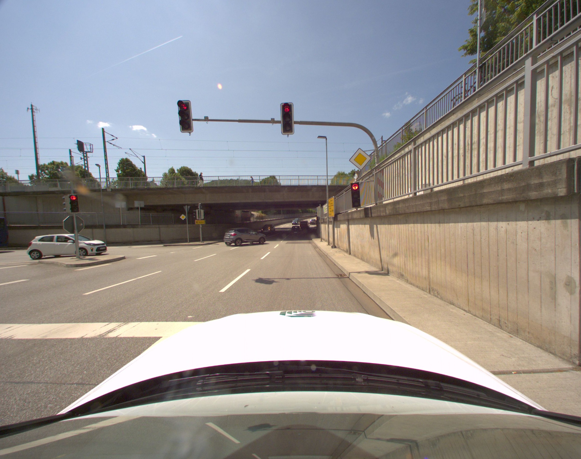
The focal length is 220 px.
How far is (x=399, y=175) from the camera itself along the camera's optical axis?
5.66m

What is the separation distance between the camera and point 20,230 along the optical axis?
70.0 ft

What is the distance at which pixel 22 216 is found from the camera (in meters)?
23.8

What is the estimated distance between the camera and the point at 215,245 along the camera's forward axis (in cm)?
2028

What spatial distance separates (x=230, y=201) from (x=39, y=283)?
22.4m

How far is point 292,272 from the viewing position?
775cm

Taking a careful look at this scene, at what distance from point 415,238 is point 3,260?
2223 cm

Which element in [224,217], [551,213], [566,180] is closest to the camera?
[566,180]

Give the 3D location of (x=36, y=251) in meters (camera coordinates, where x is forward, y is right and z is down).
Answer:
(13.36, -15.88, 1.39)

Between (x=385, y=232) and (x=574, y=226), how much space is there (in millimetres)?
4453

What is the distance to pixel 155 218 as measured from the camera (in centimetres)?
3096

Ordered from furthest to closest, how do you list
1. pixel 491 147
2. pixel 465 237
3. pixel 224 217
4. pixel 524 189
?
pixel 224 217, pixel 465 237, pixel 491 147, pixel 524 189

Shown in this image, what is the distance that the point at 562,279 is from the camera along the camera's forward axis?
7.01ft

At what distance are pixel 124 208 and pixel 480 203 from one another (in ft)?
107

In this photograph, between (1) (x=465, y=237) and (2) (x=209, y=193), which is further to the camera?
(2) (x=209, y=193)

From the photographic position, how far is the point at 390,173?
20.3 feet

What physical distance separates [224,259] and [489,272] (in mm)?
10503

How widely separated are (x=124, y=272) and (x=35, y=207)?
2839cm

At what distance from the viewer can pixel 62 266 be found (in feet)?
32.3

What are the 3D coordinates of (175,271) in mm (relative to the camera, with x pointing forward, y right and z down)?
(8061, -4410, 1589)

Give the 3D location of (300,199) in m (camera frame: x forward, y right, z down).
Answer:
(29.64, 0.83, -3.88)

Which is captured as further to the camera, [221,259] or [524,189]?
[221,259]

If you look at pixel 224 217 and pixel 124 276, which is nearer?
pixel 124 276
